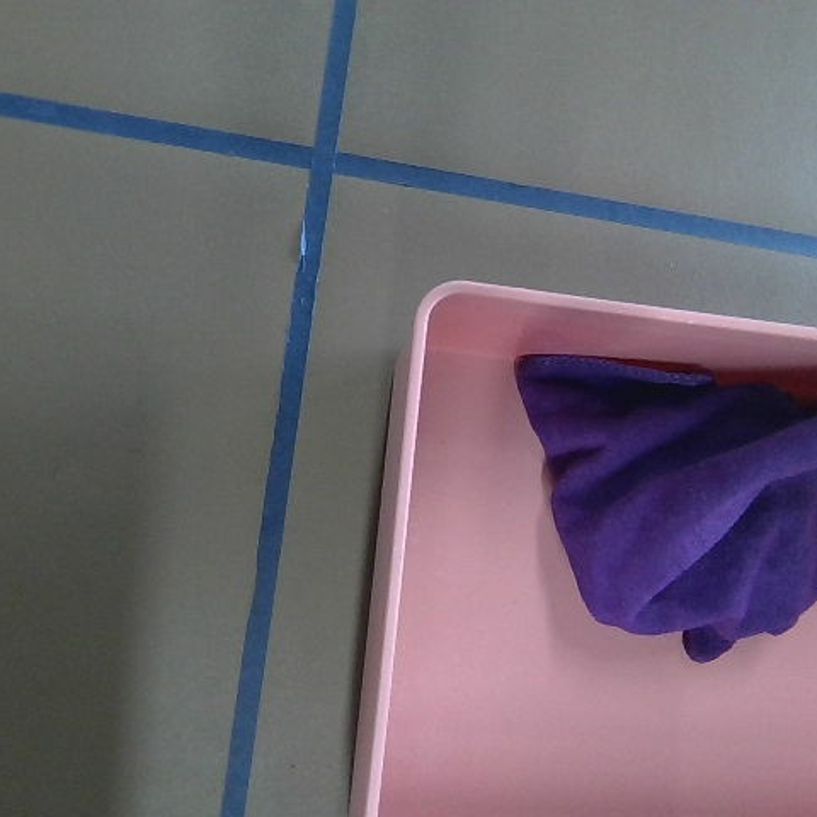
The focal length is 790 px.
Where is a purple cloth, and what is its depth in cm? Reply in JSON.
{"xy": [700, 511], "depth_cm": 32.0}
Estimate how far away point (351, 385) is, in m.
0.347
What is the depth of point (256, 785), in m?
0.336
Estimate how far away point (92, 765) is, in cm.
32.7
